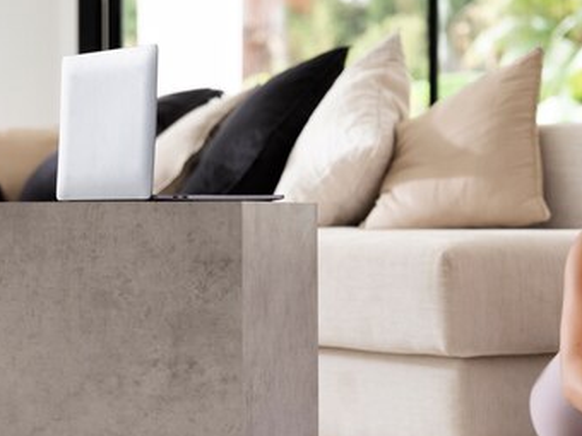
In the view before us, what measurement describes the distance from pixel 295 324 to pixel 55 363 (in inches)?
14.9

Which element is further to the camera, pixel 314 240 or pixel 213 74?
pixel 213 74

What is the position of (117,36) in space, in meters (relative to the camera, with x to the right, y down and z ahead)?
(-0.69, -0.72, 7.13)

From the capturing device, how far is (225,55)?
22.5 ft

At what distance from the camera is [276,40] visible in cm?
679

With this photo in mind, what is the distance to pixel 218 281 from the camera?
98.3 inches

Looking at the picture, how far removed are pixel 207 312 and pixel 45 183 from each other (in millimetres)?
2879

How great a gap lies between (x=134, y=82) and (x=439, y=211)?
161 cm

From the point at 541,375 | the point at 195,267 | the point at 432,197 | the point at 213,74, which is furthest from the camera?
the point at 213,74

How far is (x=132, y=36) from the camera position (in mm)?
7077

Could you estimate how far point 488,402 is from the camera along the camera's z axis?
139 inches

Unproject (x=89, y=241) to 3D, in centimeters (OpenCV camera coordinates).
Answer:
(-29, 3, 256)

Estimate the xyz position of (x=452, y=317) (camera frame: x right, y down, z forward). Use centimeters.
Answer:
(31, 19, 348)

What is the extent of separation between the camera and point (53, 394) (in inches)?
101

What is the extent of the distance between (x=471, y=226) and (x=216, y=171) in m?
0.81

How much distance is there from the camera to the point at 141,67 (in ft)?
8.36

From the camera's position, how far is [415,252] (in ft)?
11.7

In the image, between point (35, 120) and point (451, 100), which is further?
point (35, 120)

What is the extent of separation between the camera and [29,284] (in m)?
2.58

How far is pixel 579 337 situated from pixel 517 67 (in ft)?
4.61

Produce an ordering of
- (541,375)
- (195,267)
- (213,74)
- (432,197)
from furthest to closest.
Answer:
(213,74) > (432,197) > (541,375) > (195,267)

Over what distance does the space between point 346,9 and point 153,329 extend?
4.25 m
